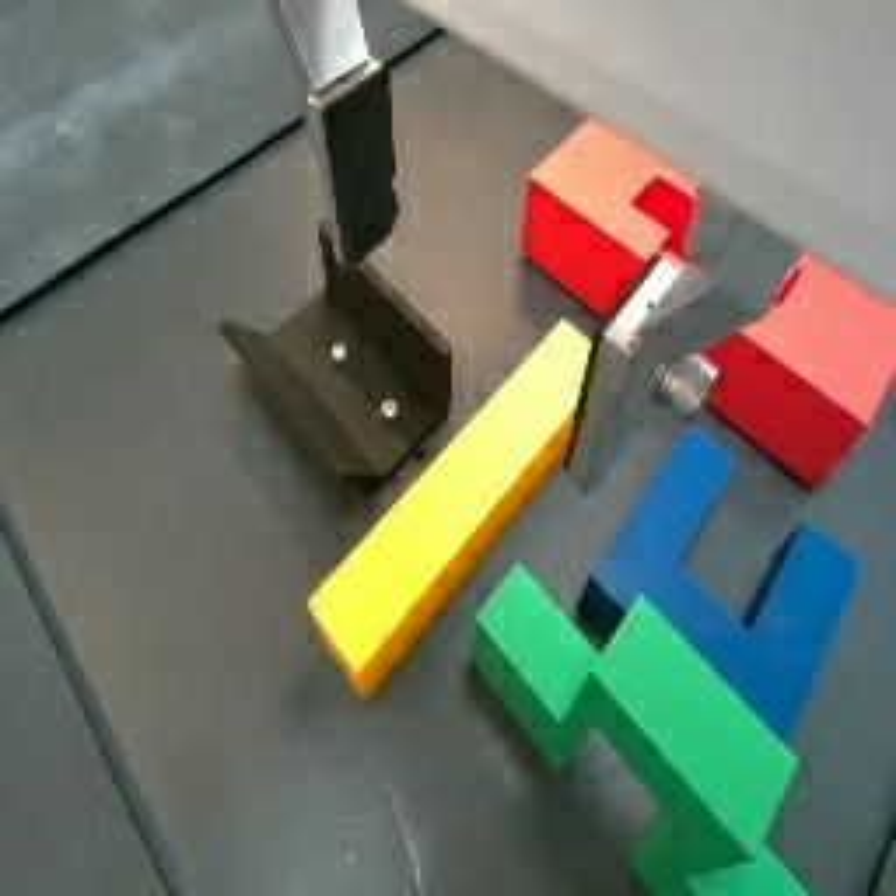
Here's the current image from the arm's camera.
Question: Express the location of the yellow bar relative to the camera as a 3D vector in mm, with the axes being x forward, y left, z up.
Answer: 261, 26, -54

